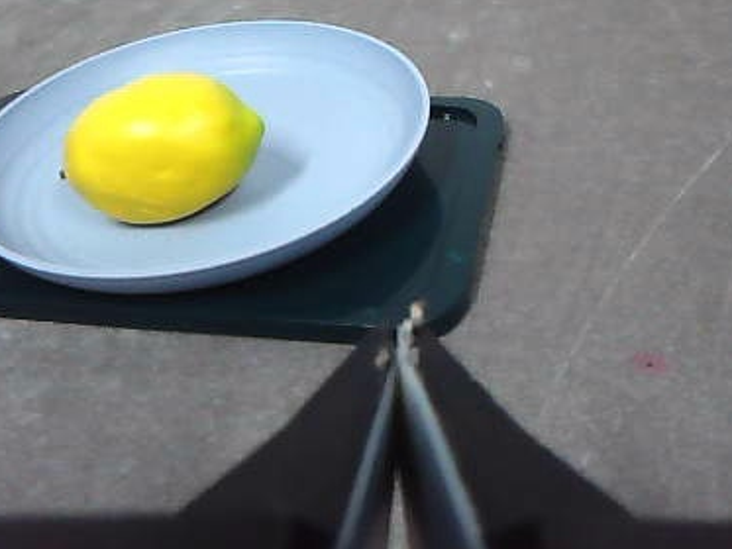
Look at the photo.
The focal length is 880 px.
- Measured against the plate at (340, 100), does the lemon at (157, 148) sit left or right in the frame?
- Left.
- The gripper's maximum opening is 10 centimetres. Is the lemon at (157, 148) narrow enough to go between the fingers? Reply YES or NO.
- YES.
